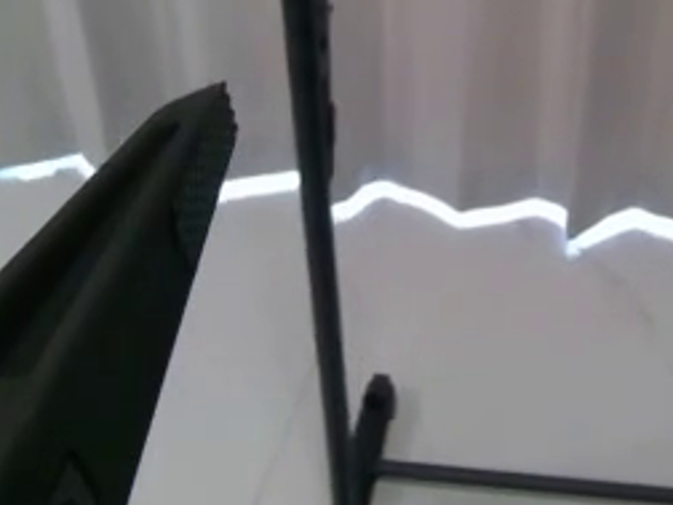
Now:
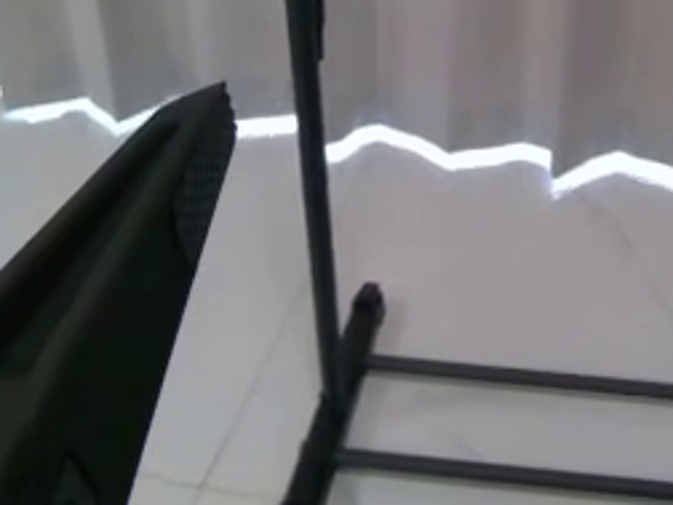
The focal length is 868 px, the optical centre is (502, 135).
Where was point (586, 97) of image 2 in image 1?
[602, 153]
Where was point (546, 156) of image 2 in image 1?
[560, 214]
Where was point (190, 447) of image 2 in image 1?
out of view
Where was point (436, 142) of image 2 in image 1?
[446, 201]
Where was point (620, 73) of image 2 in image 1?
[640, 133]
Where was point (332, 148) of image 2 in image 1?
[338, 210]
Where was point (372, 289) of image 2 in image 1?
[383, 382]
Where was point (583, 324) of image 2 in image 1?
[605, 414]
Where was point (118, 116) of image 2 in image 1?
hidden
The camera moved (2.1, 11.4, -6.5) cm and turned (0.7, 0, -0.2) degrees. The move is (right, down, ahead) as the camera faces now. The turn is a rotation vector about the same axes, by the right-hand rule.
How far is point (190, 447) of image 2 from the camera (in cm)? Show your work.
In image 1: out of view, so can't triangulate
Depth by eye ≈ 95.2 cm
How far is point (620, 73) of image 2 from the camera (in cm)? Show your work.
In image 1: (640, 133)
Lens distortion: small
With the camera's turn undone = (640, 133) rotated by (-0.7, 0, 0.2) degrees = (640, 144)
Disparity in y = 144 - 73 = 71 px
Pixels from centre = 144 - 135 = 9 px
Depth = (focal length × move down - pixels from centre × move ahead) / disparity = (868 × 11.4 - 9 × (-6.5)) / 71 = (9895.2 - (-58.5)) / 71 = 9953.7 / 71 = 140.2 cm
